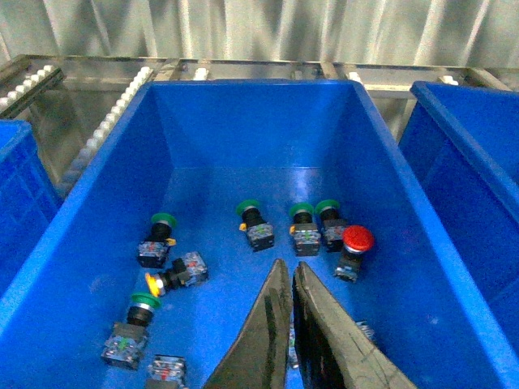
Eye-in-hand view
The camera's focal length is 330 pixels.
Where does the yellow button at (151, 284) sit laterally compared with the fingertips (inches)? 5.7 inches left.
In the gripper's own coordinates, how far up or down is the yellow button at (151, 284) from its approach axis (inches)? 9.0 inches down.
What's the forward offset of the yellow button at (151, 284) from the fingertips along the tool axis (inches)? 8.7 inches.
